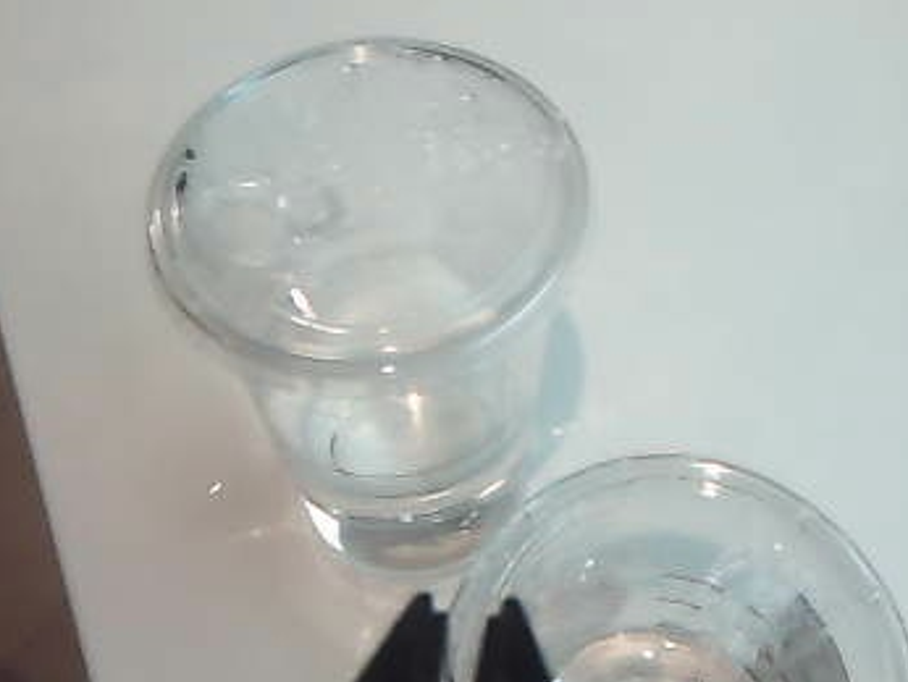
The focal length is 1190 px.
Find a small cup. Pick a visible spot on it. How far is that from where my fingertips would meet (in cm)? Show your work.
Where the fingertips would meet: at (467, 646), depth ≈ 9.6 cm
Small cup: at (368, 211), depth ≈ 26.1 cm
Forward = object depth − fingertip depth = 26.1 − 9.6 = 16.5 cm
Right of the fingertips ≈ -3.7 cm
Down from the fingertips ≈ -3.1 cm
Total distance = √(forward² + right² + down²) = √(16.5² + (-3.7)² + (-3.1)²) = 17.2 cm
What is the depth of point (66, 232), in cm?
43.4
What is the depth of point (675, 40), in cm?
50.4
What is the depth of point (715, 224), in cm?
44.2
